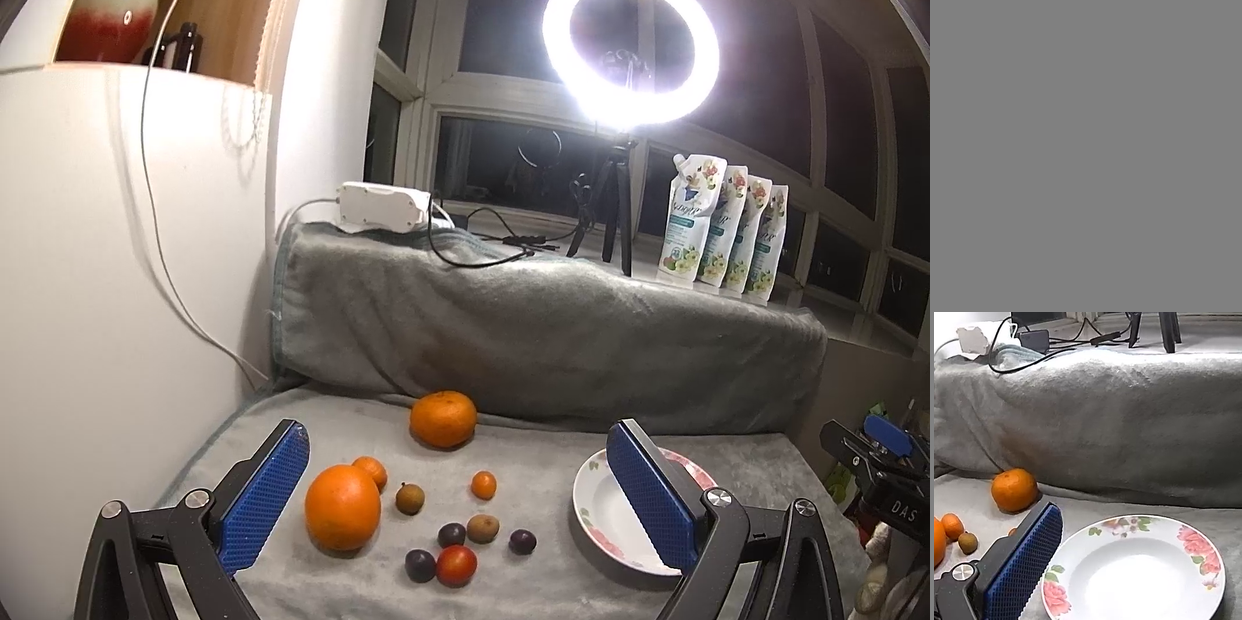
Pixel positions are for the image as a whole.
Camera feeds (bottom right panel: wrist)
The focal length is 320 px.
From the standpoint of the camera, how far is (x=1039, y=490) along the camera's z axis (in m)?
0.515

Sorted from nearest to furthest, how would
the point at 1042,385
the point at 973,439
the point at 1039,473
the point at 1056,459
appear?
the point at 1042,385 < the point at 1056,459 < the point at 1039,473 < the point at 973,439

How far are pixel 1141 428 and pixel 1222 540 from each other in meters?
0.167

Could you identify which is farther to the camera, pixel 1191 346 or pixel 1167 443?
pixel 1191 346

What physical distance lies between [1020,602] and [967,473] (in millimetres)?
547

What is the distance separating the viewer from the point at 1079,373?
1.282ft

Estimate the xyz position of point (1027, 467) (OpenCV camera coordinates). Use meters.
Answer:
(-0.102, 0.005, 0.522)

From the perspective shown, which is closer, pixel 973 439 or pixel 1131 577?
pixel 1131 577

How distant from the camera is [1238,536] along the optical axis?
339 millimetres

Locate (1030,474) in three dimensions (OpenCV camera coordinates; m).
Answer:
(-0.098, 0.015, 0.528)

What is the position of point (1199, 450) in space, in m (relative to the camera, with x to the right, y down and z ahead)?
(0.133, -0.018, 0.363)

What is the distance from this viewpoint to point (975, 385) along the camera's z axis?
1.613 ft

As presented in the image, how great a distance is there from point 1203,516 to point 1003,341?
16.09 inches

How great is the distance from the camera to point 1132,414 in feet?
1.219

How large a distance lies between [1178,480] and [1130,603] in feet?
0.580

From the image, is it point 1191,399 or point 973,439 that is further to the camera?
point 973,439

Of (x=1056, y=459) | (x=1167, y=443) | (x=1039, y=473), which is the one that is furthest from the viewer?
(x=1039, y=473)

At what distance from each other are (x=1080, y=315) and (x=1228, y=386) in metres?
0.946

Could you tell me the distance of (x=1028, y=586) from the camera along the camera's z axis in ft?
0.314

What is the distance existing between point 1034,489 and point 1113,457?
141 millimetres

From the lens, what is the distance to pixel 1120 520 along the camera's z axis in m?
0.371

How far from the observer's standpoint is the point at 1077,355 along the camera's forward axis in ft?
1.321

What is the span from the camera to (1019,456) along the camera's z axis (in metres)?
0.513
